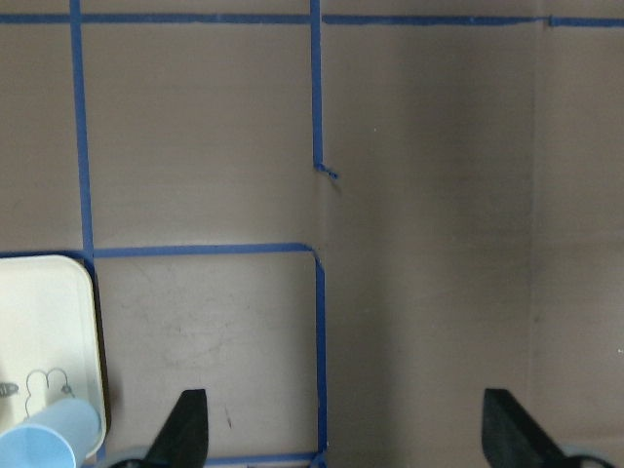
The side-to-side move that centers the gripper on the light blue IKEA cup at x=42, y=444 is 11.5 in to the left.
The z-distance from the camera to the light blue IKEA cup at x=42, y=444 is 18.1 in.
In end-effector coordinates, the vertical delta from the gripper's pointing axis to the light blue IKEA cup at x=42, y=444 is 7.4 in down.
